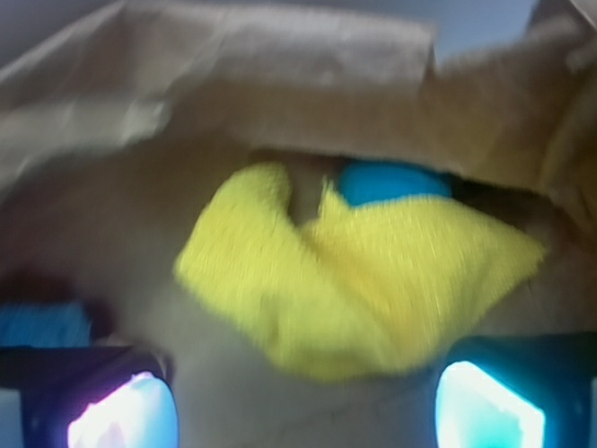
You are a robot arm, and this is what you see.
Tell me how far into the scene the point at (331, 89) sits, measured from the camera. No need to be exact. Don't use digits.
eight centimetres
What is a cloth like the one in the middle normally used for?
It is normally used for wiping and cleaning surfaces.
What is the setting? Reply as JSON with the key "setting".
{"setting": "on or inside crumpled brown paper"}
Which of the yellow cloth at pixel (362, 287) and the point at (146, 336) is the camera farther from?
the point at (146, 336)
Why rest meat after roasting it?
Resting lets the juices settle so the meat stays moist when it is cut.
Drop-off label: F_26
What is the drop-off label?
It's F_26.
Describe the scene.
A crumpled yellow cloth lies in the middle of what looks like brown paper, with a blue object partly hidden behind it. Another blue item is at the left edge. Two dark gripper fingers with brightly glowing tips show at the bottom corners.
Which is closer: the point at (339, 379), the point at (553, 153)?
the point at (553, 153)
The point at (444, 31) — depth? No need to be exact. Don't use digits.
seventeen centimetres
